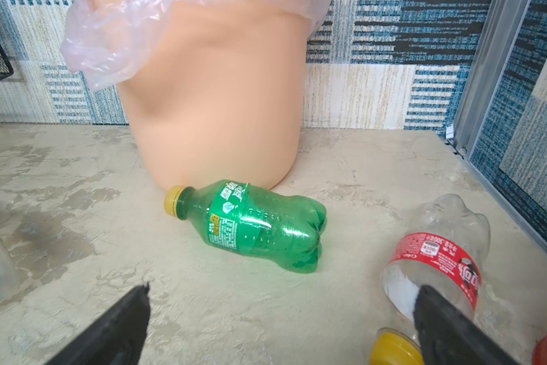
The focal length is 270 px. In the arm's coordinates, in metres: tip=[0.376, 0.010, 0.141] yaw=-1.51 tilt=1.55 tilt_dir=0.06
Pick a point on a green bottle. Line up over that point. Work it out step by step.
Green bottle: at (245, 219)
Where the gripper would land: below the image
Offset right in the image ~ -0.029 m
Offset up in the image ~ 0.121 m
Image right, in the arm's axes = (cos(yaw), sin(yaw)) = (cos(-1.51), sin(-1.51)) = (0.061, -0.998)
Image up, in the arm's axes = (-sin(yaw), cos(yaw)) = (0.998, 0.061)
Move = offset right * image right + offset up * image up = -0.029 * (0.061, -0.998) + 0.121 * (0.998, 0.061) = (0.119, 0.036) m
Goal = tip + move = (0.376, 0.010) + (0.119, 0.036) = (0.495, 0.046) m
Distance to move = sqrt(0.119**2 + 0.036**2) = 0.124 m
Lined up before the move (within 0.02 m)? 0.124 >= 0.02, so no
